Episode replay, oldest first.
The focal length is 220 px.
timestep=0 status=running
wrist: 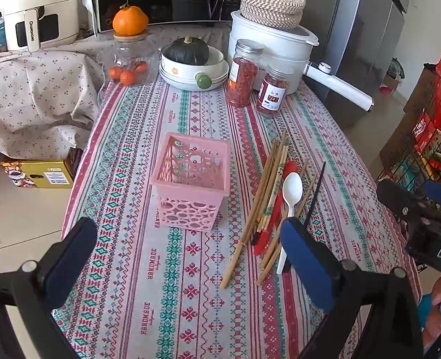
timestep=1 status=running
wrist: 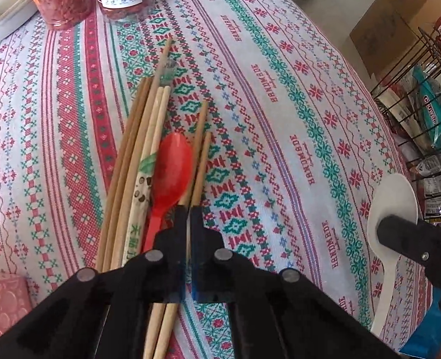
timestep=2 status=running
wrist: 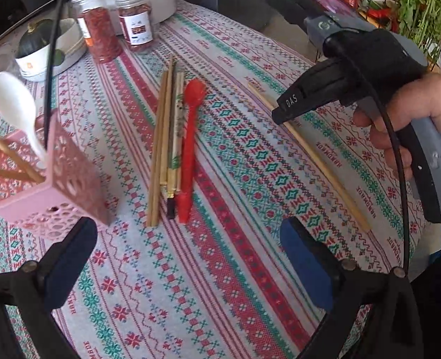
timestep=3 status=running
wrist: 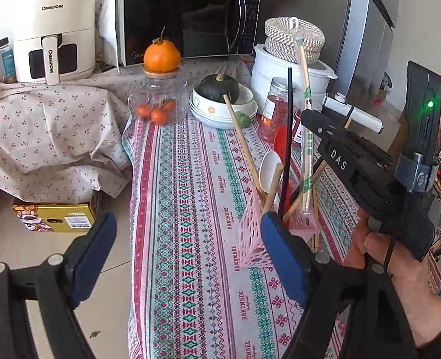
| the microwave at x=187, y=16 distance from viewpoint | 445 millimetres |
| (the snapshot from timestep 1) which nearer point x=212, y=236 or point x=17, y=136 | Point x=212, y=236 |
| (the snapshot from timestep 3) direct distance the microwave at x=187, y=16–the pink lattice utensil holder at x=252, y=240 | 539 millimetres |
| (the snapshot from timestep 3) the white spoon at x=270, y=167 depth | 251 millimetres |
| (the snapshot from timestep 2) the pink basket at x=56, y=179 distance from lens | 108 millimetres |
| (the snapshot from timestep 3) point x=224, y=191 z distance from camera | 381 millimetres |
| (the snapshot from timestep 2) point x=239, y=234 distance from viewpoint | 192 millimetres |
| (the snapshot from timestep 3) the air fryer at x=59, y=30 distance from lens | 304 millimetres |
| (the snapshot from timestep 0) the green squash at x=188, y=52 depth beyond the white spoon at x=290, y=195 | 88 millimetres |
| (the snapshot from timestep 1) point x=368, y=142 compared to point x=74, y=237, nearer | Point x=74, y=237 |
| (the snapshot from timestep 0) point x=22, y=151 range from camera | 469 millimetres |
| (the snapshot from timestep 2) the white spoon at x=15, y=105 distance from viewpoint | 106 millimetres |
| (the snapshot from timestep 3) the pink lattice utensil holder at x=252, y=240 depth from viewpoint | 246 millimetres |
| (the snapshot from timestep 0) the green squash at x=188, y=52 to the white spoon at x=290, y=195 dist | 363 millimetres |
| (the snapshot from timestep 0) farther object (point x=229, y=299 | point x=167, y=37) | Point x=167, y=37 |
